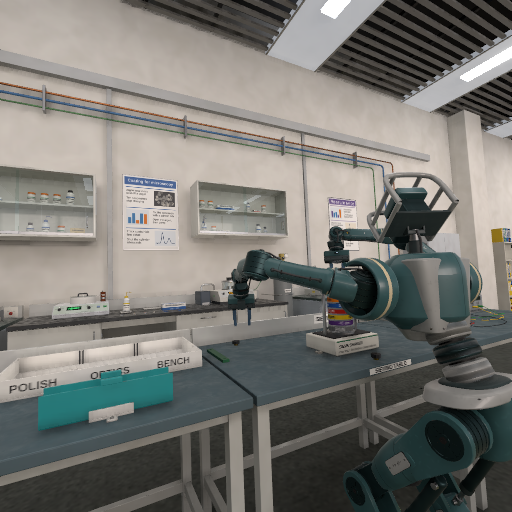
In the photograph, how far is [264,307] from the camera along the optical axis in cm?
306.5

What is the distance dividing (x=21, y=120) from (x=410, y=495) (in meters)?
4.17

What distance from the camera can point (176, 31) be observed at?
143.00 inches

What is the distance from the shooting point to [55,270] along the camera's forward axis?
286.9cm

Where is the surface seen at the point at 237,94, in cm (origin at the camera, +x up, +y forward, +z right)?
(218.6, 395.6, -25.0)

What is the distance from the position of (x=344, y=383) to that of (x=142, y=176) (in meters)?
3.09

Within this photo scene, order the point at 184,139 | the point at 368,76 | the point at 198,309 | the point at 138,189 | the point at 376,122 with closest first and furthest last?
the point at 198,309
the point at 138,189
the point at 184,139
the point at 368,76
the point at 376,122

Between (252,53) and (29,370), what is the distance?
452.8 cm

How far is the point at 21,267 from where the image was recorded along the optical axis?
108.29 inches

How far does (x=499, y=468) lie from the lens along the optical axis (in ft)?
5.20

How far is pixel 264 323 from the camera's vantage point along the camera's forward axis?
1.60m

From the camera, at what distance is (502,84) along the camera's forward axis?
516.8 cm

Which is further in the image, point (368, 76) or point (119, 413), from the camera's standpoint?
point (368, 76)

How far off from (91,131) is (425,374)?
4.35 metres

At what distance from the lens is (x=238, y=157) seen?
3.89 metres

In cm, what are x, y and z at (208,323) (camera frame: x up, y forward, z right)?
(-64.2, 278.0, -45.2)

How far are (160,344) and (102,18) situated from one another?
12.519ft

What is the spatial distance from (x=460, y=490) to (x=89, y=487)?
1744 mm

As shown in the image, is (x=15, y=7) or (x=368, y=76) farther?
(x=368, y=76)

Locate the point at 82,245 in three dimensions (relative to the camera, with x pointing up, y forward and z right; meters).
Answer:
(0.107, 2.991, -1.775)

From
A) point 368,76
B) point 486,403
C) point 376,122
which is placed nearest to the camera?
point 486,403

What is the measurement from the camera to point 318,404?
96.30 inches

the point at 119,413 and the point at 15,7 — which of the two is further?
the point at 15,7
